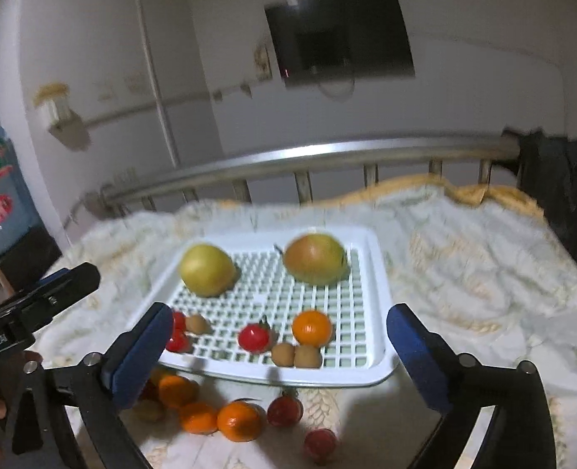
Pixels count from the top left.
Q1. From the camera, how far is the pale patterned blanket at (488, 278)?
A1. roughly 26.5 centimeters

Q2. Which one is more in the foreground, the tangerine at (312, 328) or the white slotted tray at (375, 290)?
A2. the tangerine

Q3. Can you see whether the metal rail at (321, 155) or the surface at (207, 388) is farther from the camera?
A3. the metal rail at (321, 155)

